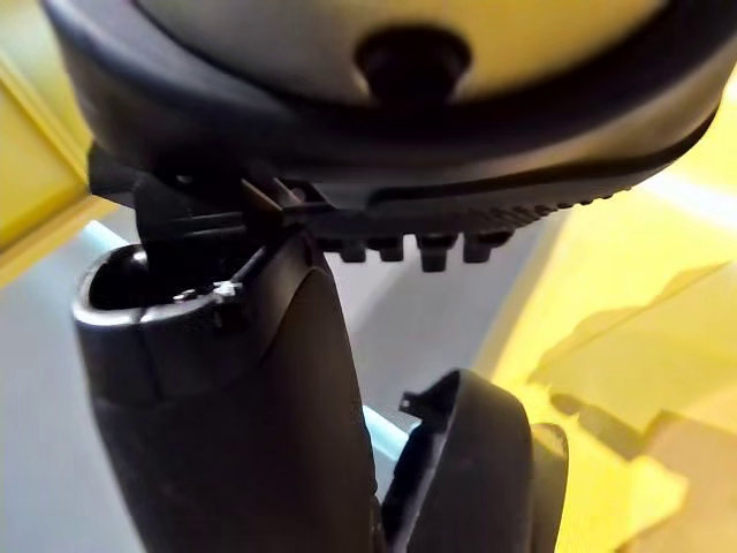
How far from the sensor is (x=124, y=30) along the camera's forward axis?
0.046 m

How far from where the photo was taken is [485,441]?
101 mm

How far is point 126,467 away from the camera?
0.190 ft

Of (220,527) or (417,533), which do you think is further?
(417,533)

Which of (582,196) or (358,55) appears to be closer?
(358,55)

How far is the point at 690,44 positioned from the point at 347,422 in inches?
3.31

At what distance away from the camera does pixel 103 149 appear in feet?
0.218

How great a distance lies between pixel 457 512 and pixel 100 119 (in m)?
0.113

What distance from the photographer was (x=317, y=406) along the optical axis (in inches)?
2.64

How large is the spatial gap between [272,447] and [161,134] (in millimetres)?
55

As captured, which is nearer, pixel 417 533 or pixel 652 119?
pixel 652 119

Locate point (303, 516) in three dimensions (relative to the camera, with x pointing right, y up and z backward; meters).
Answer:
(-0.013, -0.043, -0.064)

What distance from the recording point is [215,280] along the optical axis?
2.41 inches

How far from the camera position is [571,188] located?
0.065 m

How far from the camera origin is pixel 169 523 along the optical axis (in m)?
0.059

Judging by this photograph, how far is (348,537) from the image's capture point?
7.8 cm

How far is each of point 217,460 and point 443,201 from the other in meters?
0.060

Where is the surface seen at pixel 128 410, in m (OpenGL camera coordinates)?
(-0.040, -0.021, -0.056)

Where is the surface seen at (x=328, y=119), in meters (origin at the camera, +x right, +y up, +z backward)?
(-0.007, 0.024, -0.052)

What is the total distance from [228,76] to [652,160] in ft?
0.234

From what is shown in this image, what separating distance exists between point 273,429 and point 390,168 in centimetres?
4.8
